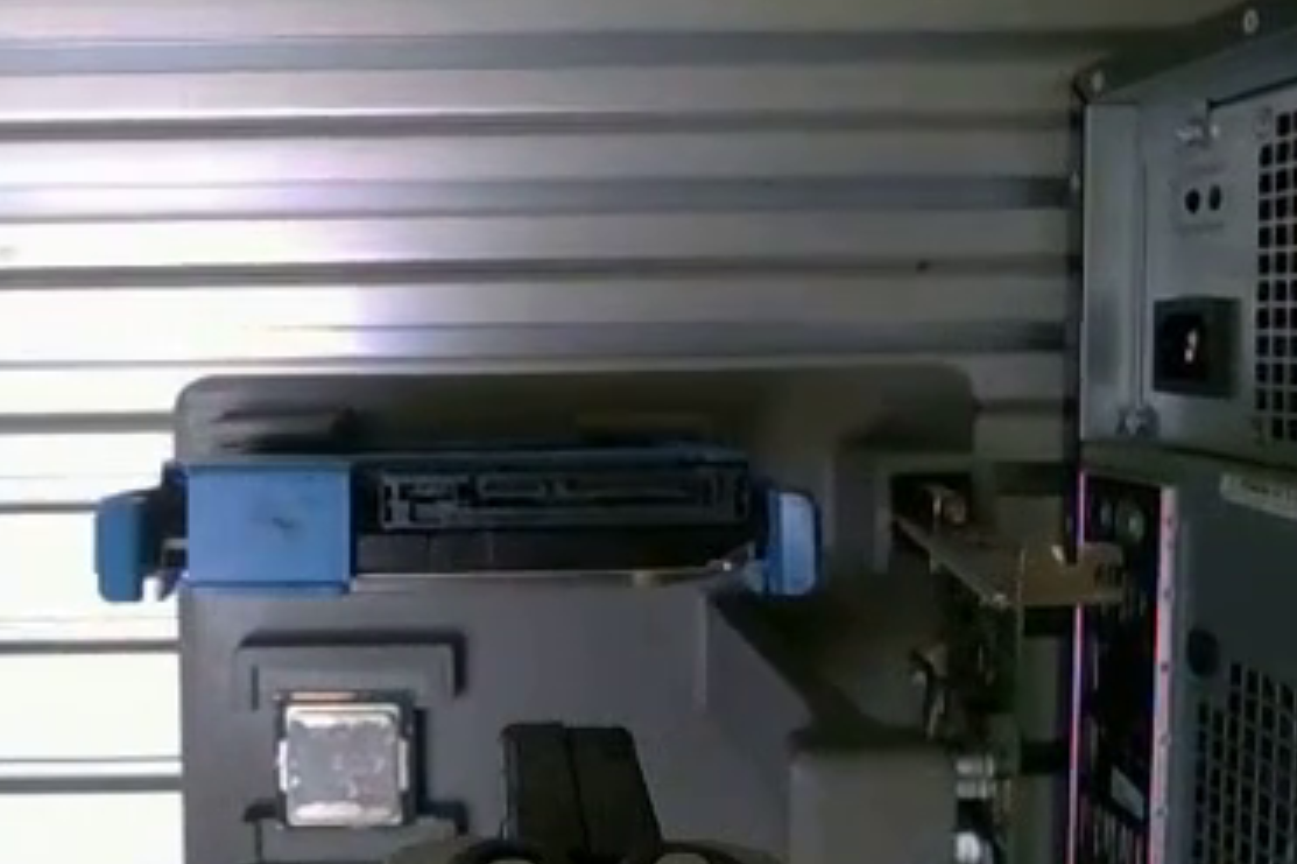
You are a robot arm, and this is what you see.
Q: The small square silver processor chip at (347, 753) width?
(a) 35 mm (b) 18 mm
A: a
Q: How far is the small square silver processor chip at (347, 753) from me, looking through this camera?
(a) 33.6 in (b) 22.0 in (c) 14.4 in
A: c
